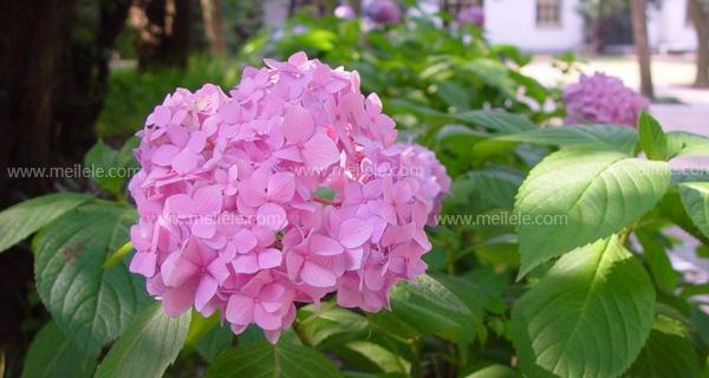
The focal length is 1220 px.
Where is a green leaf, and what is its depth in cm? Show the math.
Position in the image: (583, 200)
Endpoints: (518, 230), (667, 163)
Apparent span = √((667 - 518)² + (230 - 163)²) = 163 px
True span ≈ 10.0 cm
Depth = focal length × true span / apparent span = 1220 × 10.0 / 163 = 74.8 cm
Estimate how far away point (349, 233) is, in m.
0.682
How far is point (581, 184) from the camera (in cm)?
75.4
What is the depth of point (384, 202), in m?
0.694
